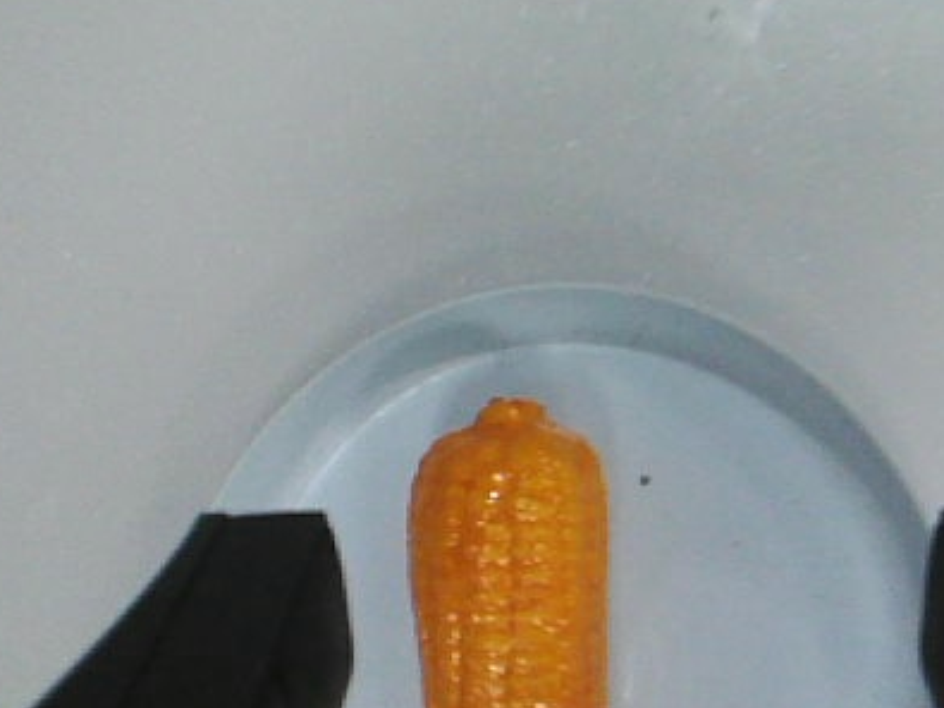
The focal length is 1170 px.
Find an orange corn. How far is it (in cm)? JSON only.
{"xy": [510, 501], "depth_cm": 24.6}
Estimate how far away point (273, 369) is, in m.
0.30
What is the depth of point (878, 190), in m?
0.29
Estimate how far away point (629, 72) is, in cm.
29.8
